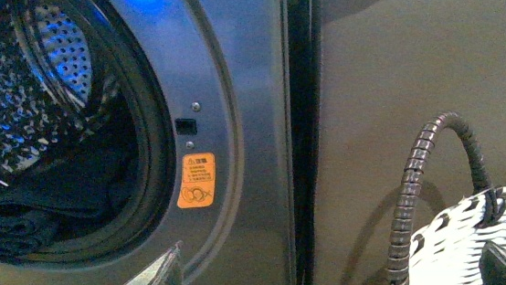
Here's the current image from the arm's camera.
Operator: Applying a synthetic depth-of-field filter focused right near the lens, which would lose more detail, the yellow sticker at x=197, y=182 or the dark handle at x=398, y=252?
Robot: The yellow sticker
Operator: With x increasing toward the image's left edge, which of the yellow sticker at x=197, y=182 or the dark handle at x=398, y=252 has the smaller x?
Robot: The dark handle
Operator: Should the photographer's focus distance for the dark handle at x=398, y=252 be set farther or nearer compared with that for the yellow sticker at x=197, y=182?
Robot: Nearer
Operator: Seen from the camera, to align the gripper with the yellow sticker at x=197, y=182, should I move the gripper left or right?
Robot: Left
